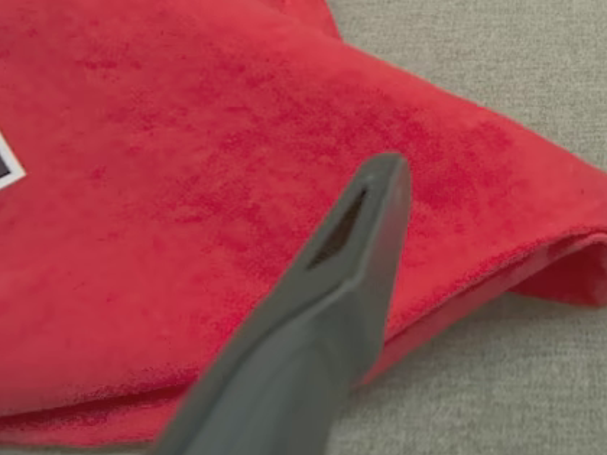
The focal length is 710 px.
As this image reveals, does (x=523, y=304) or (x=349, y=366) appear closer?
(x=349, y=366)

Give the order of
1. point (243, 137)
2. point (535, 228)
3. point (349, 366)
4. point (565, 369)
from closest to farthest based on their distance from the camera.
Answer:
point (349, 366)
point (535, 228)
point (565, 369)
point (243, 137)

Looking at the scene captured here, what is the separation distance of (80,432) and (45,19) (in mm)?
110

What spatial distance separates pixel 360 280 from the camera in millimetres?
86

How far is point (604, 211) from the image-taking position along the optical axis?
15.3 centimetres

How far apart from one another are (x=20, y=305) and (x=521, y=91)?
156 millimetres

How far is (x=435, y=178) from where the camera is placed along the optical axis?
0.175 metres

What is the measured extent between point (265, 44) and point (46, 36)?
2.50 inches

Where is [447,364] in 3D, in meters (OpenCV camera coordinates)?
(0.036, 0.035, 0.185)

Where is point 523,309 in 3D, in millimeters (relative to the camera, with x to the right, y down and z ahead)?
(57, 23, 186)

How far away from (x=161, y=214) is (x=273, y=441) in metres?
0.143

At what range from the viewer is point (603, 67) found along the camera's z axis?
232mm

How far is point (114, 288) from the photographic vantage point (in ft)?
0.670

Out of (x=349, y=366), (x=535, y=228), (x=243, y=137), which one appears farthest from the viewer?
(x=243, y=137)

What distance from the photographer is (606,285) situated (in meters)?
0.170

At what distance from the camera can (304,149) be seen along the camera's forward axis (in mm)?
192

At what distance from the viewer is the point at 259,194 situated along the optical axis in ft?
0.651

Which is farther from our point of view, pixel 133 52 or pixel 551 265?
pixel 133 52

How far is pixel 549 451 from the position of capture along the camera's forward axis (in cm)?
16.5

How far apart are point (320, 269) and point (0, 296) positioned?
0.453 ft

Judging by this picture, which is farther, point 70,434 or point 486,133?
point 70,434

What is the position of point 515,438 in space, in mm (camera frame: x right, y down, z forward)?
(49, 50, 170)

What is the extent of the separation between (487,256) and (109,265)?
10.0cm
